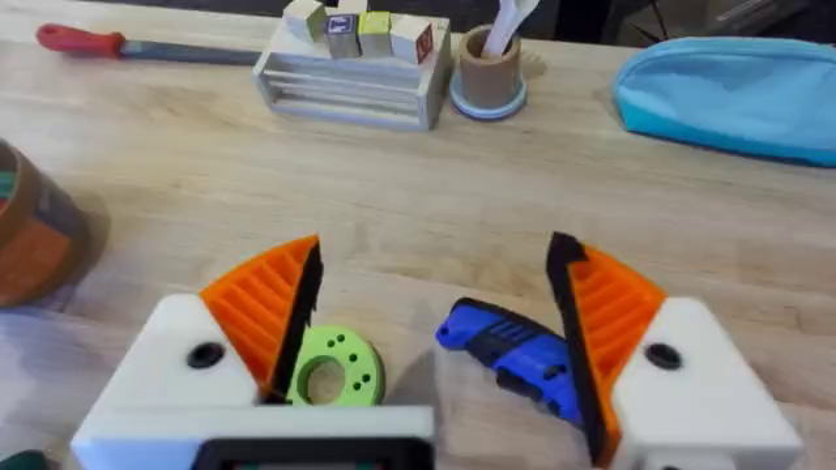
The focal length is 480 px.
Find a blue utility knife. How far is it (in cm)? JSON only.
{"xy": [515, 353], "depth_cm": 34.4}
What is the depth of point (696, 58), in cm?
40.3
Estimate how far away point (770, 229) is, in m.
0.41
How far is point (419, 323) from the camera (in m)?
0.40
